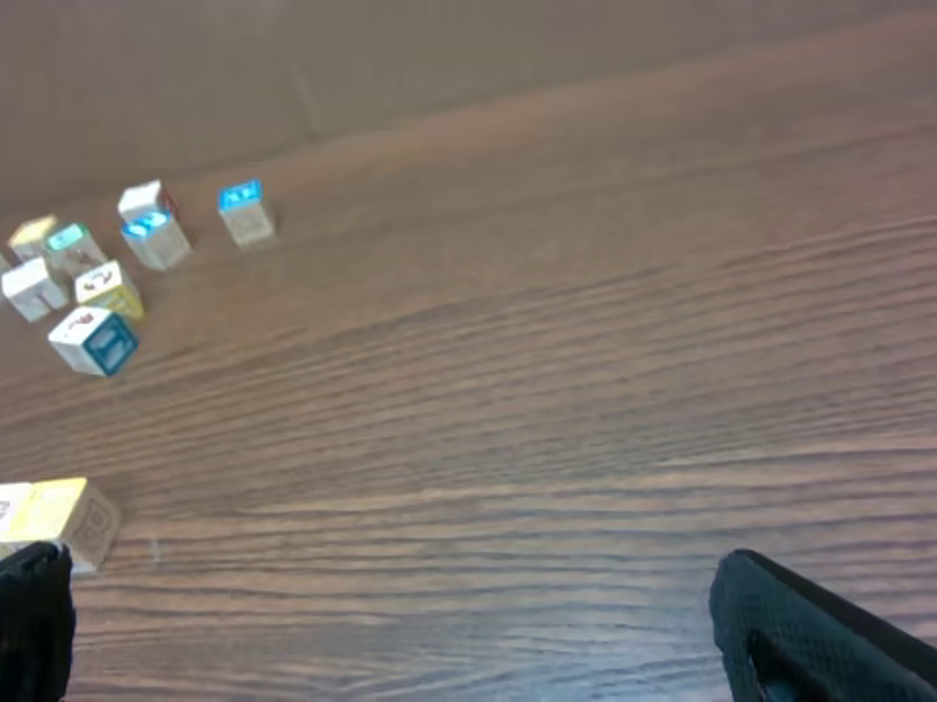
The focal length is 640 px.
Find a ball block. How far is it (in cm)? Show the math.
Pixel: (106, 289)
Edge pixels: (78, 277), (137, 294)
Size in the image = √((137 - 78)² + (294 - 277)²) = 61 px
Physical size ≈ 4.1 cm
Depth = focal length × physical size / size in the image = 640 × 4.1 / 61 = 43.0 cm
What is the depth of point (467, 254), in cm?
37.8
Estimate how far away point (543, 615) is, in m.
0.215
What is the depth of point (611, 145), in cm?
42.9
